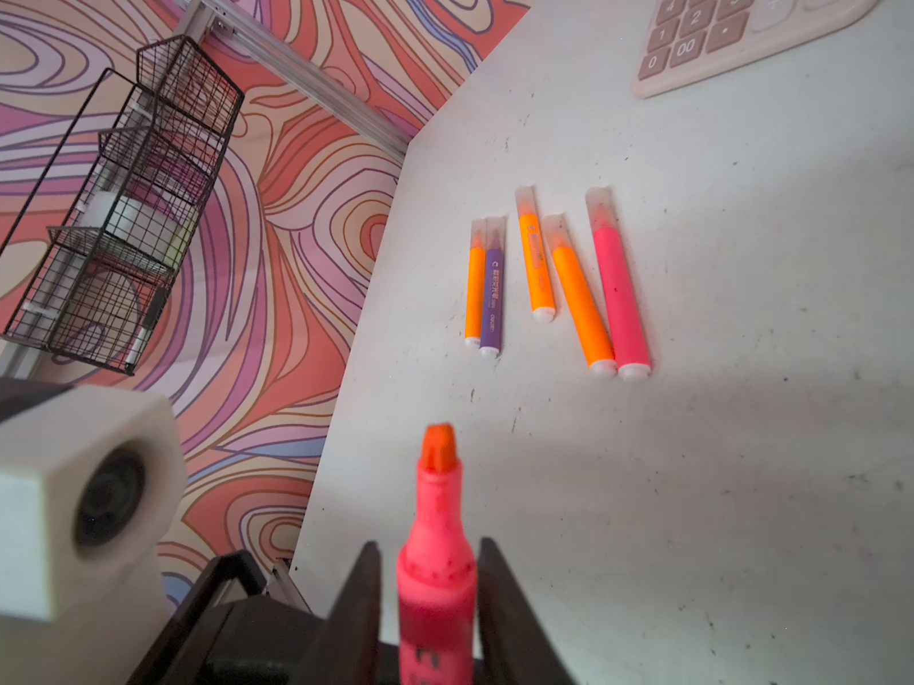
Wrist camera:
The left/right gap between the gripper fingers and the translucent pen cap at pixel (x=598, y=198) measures 12.7 centimetres to the right.
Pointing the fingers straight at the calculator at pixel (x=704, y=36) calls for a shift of 17.0 centimetres to the right and 13.6 centimetres up.
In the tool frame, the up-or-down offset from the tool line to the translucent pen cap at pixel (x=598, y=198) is 5.1 centimetres up.
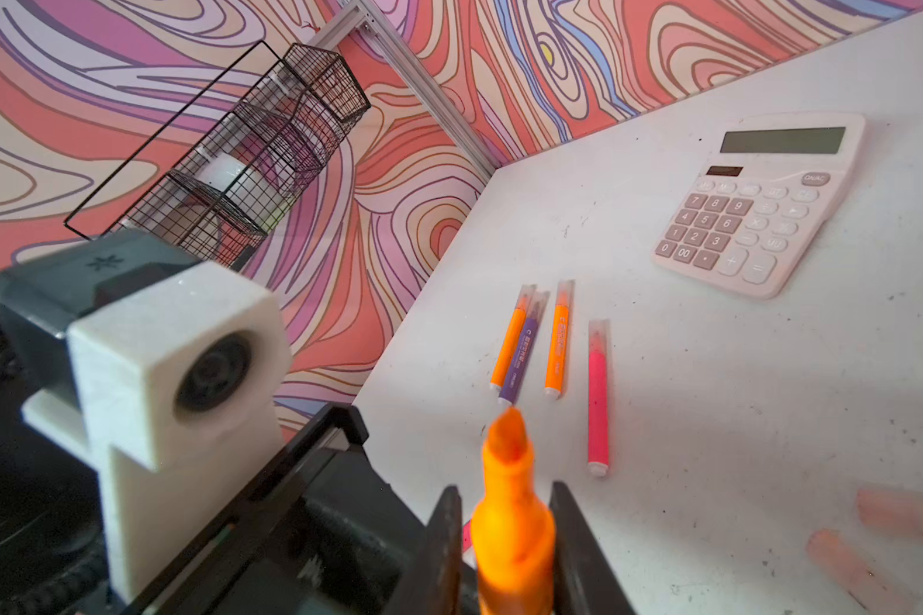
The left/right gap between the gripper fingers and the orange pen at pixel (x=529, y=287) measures 4.5 centimetres to the right.
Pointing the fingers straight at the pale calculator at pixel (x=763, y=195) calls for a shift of 22.1 centimetres to the right and 0.2 centimetres up.
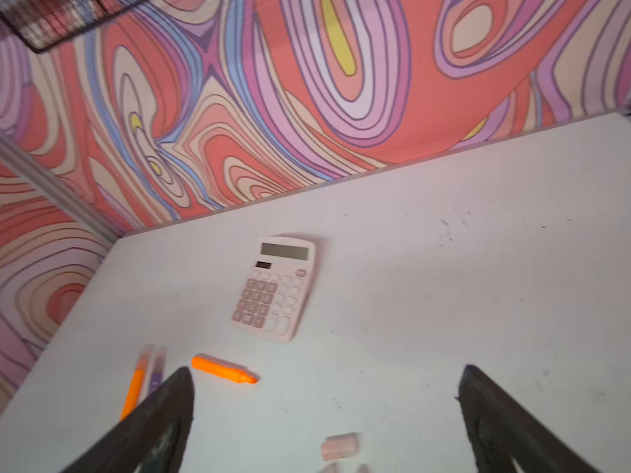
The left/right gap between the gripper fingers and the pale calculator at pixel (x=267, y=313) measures 7.8 centimetres to the left.
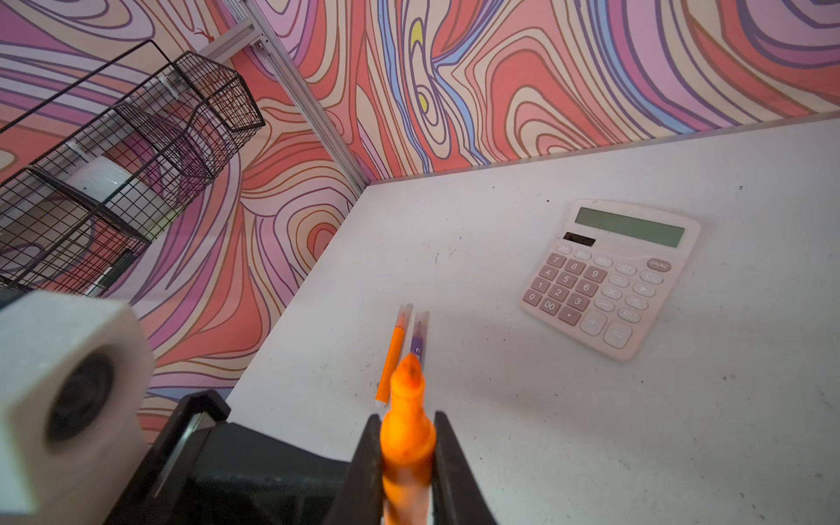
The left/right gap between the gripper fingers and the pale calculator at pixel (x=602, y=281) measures 21.0 centimetres to the right.
